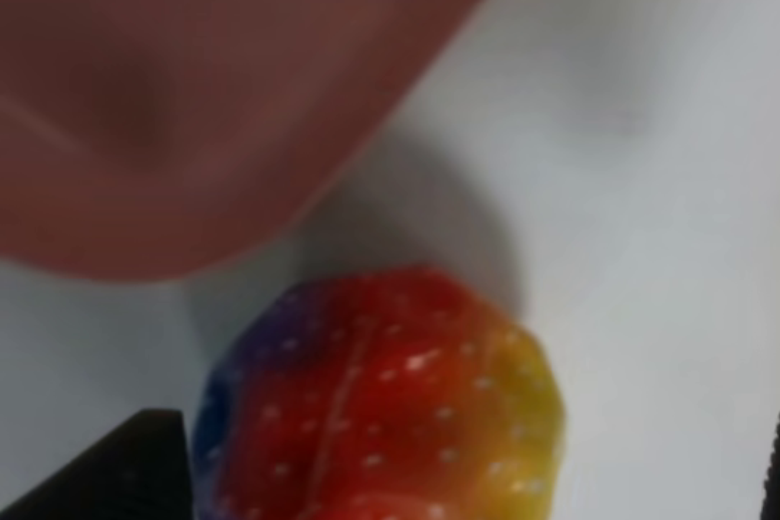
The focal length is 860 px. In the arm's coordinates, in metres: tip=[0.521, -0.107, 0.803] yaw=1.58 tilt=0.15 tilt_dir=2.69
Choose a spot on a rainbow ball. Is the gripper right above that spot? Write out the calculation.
Rainbow ball: pixel (377, 435)
Where the gripper would land: (481, 441)
Offset right in the picture ≈ -0.016 m
Offset up in the picture ≈ 0.002 m
Picture right, in the arm's axes = (cos(yaw), sin(yaw)) = (cos(1.58), sin(1.58)) = (-0.009, 1.000)
Picture up, in the arm's axes = (-sin(yaw), cos(yaw)) = (-1.000, -0.009)
Move = offset right · picture right + offset up · picture up = -0.016 · (-0.009, 1.000) + 0.002 · (-1.000, -0.009) = (-0.002, -0.016) m
New position = tip + move = (0.521, -0.107) + (-0.002, -0.016) = (0.519, -0.123) m
Distance to move = √((-0.002)² + (-0.016)²) = 0.016 m
Lined up (within 0.02 m)? 0.016 < 0.02, so yes
